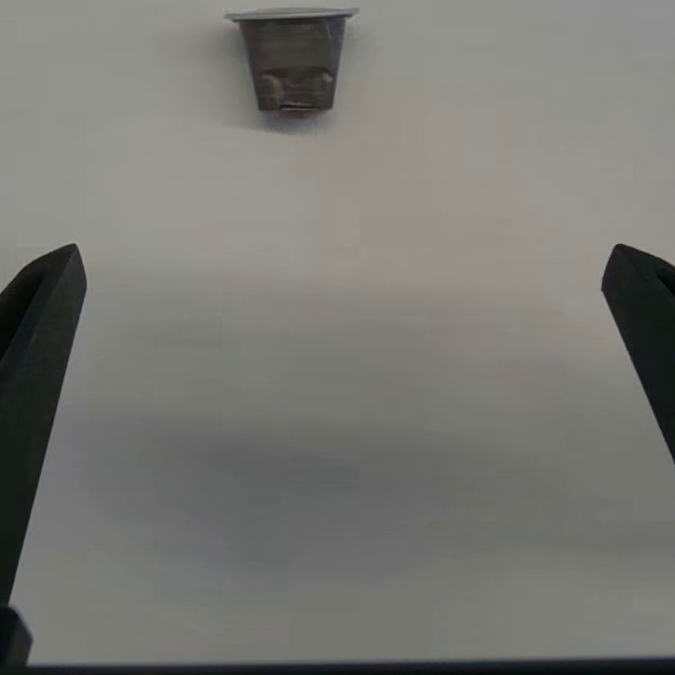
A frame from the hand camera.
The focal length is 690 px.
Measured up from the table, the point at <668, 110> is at 0 cm.
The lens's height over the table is 21 cm.
